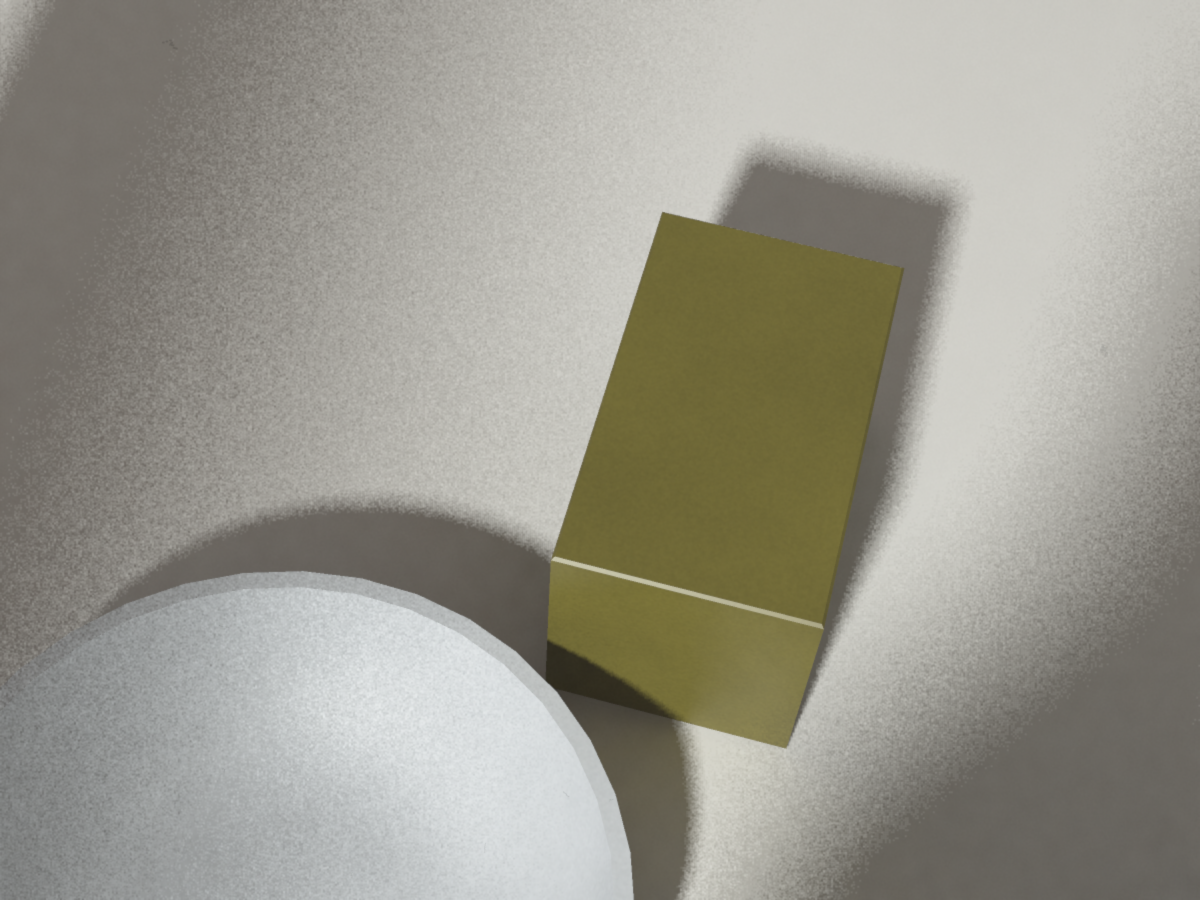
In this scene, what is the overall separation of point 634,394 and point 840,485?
3.7cm

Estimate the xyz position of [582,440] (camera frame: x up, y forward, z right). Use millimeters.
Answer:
(2, 358, -3)

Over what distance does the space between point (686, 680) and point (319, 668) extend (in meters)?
0.061

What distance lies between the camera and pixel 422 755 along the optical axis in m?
0.314

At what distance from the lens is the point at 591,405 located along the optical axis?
1.189ft

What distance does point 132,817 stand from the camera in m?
0.309

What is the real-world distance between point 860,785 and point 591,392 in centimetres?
9.2

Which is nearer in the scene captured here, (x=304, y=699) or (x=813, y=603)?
(x=813, y=603)

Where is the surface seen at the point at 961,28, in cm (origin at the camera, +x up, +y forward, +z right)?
(9.4, 42.1, 8.1)

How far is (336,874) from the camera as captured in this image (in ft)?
1.004

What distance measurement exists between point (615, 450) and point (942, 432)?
3.44 inches

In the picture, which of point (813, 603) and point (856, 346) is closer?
point (813, 603)

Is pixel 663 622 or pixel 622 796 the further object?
pixel 622 796

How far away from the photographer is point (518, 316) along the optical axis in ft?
1.224

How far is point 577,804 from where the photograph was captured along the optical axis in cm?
29.7

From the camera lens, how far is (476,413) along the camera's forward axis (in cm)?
36.0

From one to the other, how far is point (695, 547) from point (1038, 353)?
0.372 ft

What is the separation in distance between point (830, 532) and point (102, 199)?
175mm

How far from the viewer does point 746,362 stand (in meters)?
0.313

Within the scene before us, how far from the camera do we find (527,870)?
0.302 metres

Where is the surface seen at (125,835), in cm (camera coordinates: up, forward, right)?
(-6.3, 30.7, -7.7)
